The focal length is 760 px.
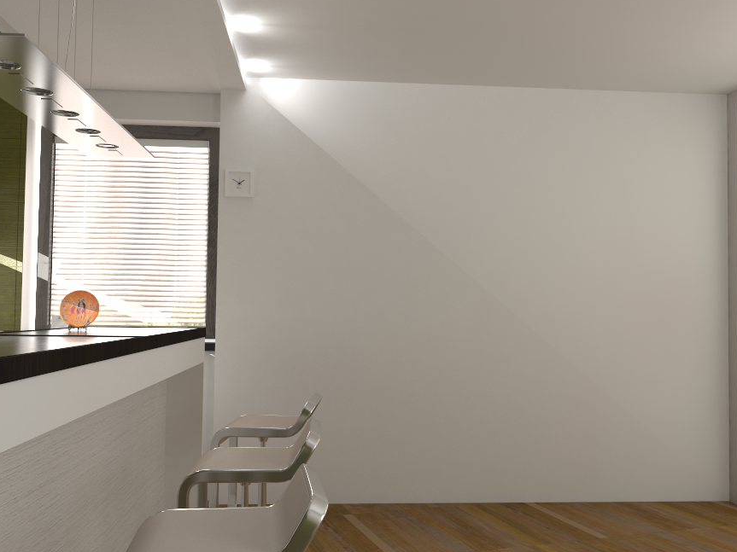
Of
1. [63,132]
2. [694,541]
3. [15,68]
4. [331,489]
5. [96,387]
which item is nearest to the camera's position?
[96,387]

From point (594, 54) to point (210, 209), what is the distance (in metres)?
2.64

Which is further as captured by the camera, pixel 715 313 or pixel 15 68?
pixel 715 313

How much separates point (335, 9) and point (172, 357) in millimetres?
1895

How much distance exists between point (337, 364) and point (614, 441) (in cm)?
191

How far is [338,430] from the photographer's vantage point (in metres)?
4.88

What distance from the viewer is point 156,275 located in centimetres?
514

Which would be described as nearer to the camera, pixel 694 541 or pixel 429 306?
pixel 694 541

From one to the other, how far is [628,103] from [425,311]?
198 cm

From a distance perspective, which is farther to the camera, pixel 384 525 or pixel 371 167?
pixel 371 167

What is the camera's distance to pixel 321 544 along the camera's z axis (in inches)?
158

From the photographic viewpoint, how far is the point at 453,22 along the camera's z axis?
3960 mm

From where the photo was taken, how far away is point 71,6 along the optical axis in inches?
142

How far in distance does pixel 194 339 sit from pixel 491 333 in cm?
200

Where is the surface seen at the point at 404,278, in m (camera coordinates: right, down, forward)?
(0.24, 0.02, 4.96)

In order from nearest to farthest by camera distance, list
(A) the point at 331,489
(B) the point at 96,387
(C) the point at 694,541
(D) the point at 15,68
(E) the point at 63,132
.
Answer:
(B) the point at 96,387 < (D) the point at 15,68 < (E) the point at 63,132 < (C) the point at 694,541 < (A) the point at 331,489

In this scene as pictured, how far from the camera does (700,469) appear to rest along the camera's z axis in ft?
16.5

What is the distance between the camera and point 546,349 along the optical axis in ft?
16.4

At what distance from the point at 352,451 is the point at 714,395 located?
8.06 feet

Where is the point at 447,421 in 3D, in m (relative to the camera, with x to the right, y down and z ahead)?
(0.51, 0.95, 4.93)

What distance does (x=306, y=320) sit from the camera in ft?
16.1

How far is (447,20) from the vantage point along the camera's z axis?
394 cm

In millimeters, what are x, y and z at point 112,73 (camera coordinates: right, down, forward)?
(-1561, -1233, 4643)
